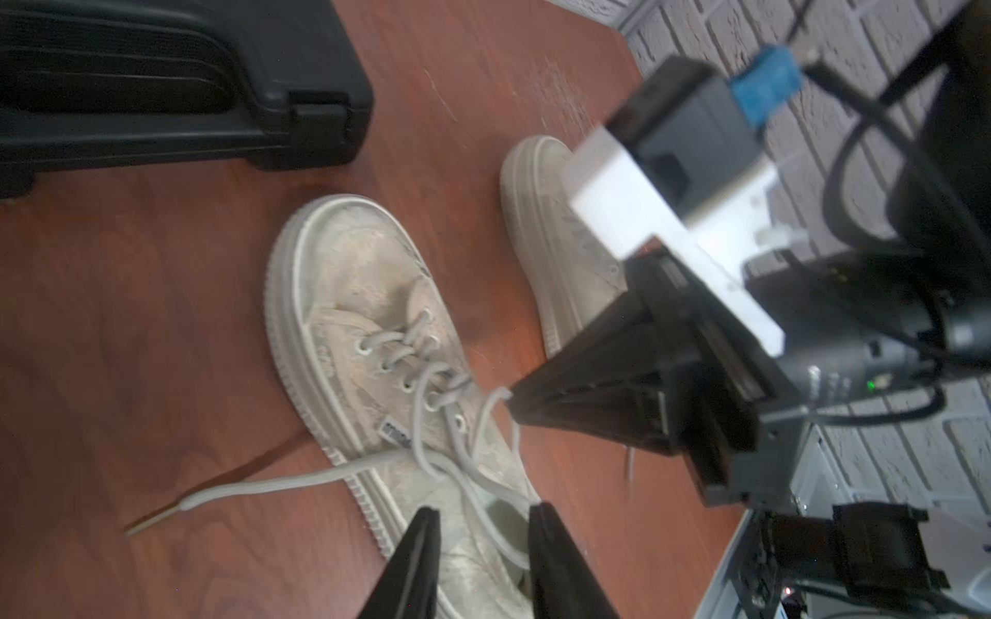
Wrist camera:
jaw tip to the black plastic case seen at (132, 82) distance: 25 cm
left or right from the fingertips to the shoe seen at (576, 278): right
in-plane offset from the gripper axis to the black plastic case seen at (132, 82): left: 17 cm, then up: 11 cm
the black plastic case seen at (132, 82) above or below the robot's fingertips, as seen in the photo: above
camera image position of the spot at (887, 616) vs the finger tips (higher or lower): lower
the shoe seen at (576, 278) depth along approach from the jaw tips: 21 cm
